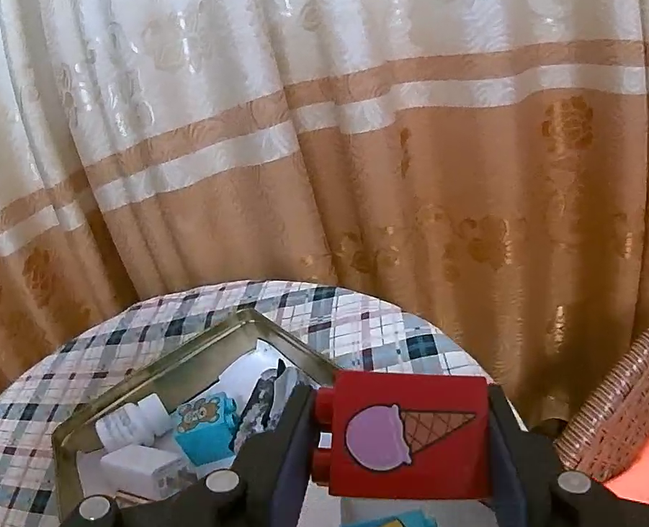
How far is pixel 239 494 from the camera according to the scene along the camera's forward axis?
0.07 metres

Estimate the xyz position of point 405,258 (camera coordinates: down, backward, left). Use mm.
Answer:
(-6, -530, -97)

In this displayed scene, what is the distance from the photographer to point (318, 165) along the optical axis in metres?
0.52

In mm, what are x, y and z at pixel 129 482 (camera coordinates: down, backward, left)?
(135, -238, 130)

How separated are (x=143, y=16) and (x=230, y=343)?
36.0cm

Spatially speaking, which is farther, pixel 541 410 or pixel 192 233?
pixel 541 410

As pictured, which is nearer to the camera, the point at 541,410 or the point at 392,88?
the point at 392,88

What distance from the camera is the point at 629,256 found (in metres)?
0.48

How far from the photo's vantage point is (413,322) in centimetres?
34.7

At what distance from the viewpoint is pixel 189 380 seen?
339 millimetres

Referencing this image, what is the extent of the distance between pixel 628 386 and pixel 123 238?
57.8cm

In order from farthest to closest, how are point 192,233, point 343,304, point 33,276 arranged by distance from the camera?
1. point 33,276
2. point 192,233
3. point 343,304

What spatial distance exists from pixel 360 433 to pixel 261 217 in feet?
1.38

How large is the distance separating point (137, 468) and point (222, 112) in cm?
35.8

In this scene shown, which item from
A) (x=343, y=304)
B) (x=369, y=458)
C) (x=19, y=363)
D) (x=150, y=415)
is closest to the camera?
(x=369, y=458)

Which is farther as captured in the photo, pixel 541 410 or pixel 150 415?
pixel 541 410

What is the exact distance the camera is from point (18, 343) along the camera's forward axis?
677 mm

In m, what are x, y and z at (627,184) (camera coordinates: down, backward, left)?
(-0.103, -0.449, -0.369)

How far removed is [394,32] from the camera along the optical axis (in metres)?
0.47

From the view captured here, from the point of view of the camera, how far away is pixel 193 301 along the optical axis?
0.49 metres

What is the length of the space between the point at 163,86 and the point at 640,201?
585 millimetres

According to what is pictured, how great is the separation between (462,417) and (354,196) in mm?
441

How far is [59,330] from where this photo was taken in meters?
0.60
